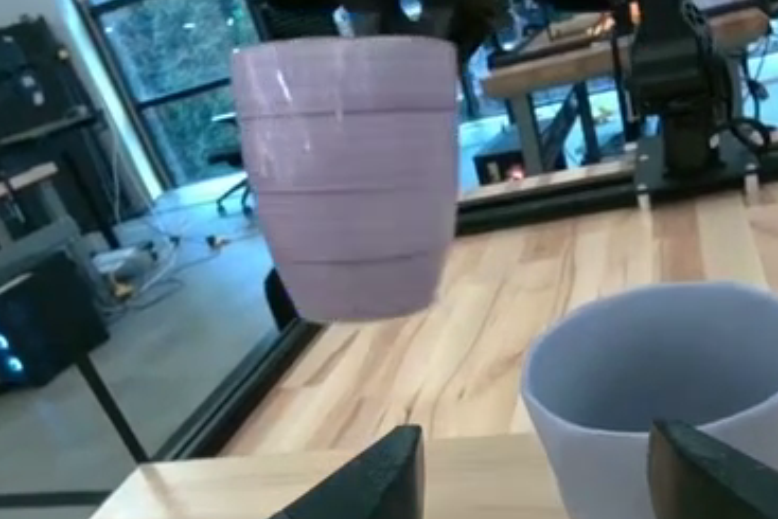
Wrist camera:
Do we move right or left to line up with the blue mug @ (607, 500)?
Right

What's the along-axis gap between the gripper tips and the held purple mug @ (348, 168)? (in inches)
5.8 in

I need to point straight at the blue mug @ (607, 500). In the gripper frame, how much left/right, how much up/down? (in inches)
1.2 in to the right and 2.3 in down

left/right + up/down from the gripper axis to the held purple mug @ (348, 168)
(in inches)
2.1 in to the left and 1.1 in up

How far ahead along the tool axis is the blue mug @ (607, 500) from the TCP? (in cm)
7.6 cm

